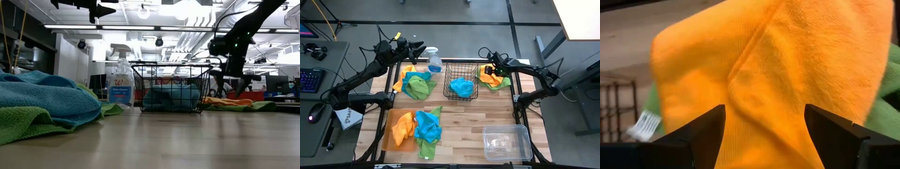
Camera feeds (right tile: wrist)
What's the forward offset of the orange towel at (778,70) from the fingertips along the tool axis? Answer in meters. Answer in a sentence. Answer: The forward offset of the orange towel at (778,70) from the gripper's fingertips along the gripper's pointing direction is 0.028 m.
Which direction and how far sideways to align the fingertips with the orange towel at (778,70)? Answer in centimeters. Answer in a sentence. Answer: The sideways correction needed to align the end effector with the orange towel at (778,70) is 1.1 cm to the right.
